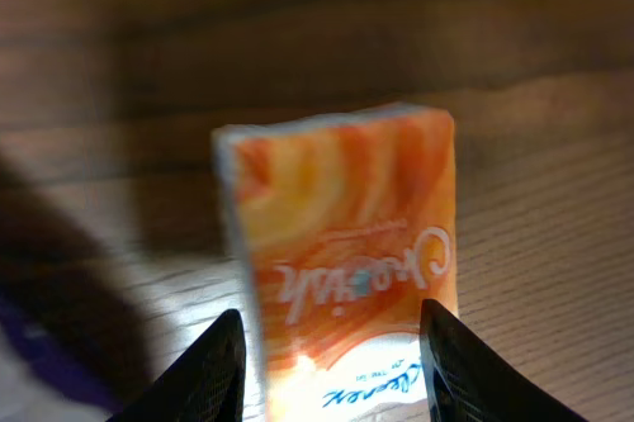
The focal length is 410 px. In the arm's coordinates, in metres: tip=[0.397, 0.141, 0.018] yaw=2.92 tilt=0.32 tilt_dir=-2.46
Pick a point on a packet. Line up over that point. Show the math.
Packet: at (339, 180)
Where the gripper would land: (320, 340)
Error right in the picture ≈ 0.005 m
Error up in the picture ≈ 0.037 m
Picture right, in the arm's axes = (cos(yaw), sin(yaw)) = (cos(2.92), sin(2.92)) = (-0.976, 0.220)
Picture up, in the arm's axes = (-sin(yaw), cos(yaw)) = (-0.220, -0.976)
Move = error right · picture right + error up · picture up = 0.005 · (-0.976, 0.220) + 0.037 · (-0.220, -0.976) = (-0.013, -0.035) m
Goal = tip + move = (0.397, 0.141) + (-0.013, -0.035) = (0.384, 0.106) m
Length of the move = √((-0.013)² + (-0.035)²) = 0.037 m
Lined up before the move (within 0.02 m)? 0.037 ≥ 0.02, so no
